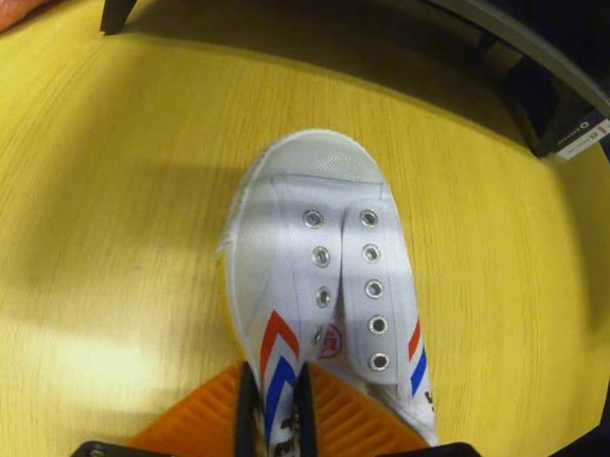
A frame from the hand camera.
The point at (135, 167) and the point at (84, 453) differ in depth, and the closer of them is the point at (84, 453).
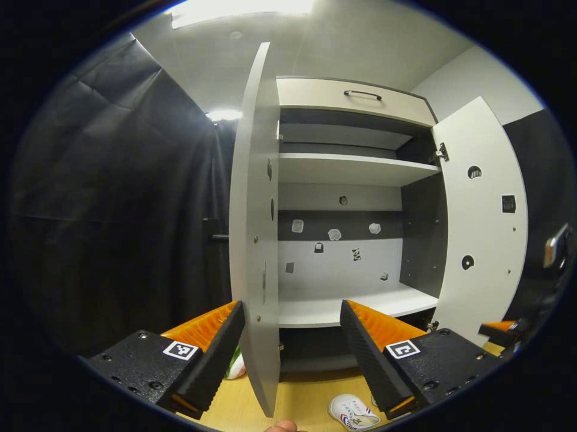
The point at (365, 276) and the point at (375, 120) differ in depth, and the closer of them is the point at (375, 120).
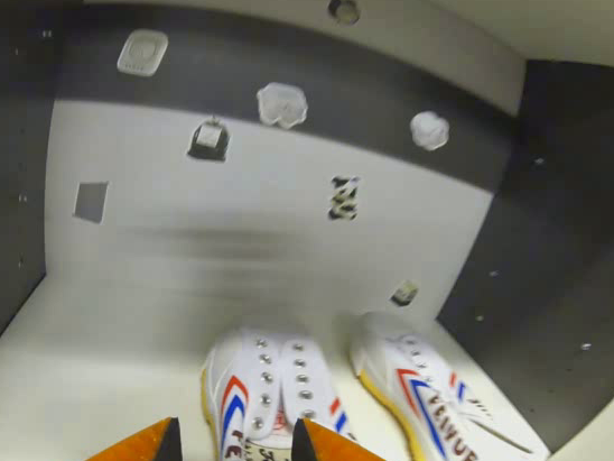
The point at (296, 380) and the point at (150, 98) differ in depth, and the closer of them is the point at (296, 380).
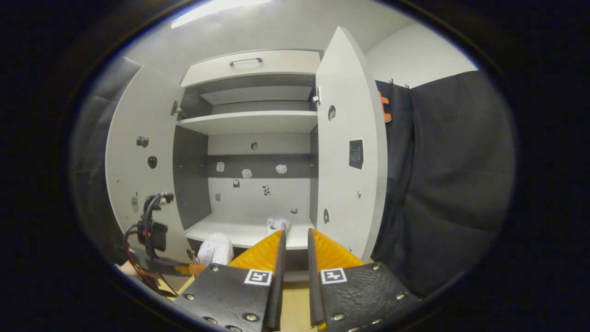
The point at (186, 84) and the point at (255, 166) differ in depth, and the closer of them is the point at (186, 84).
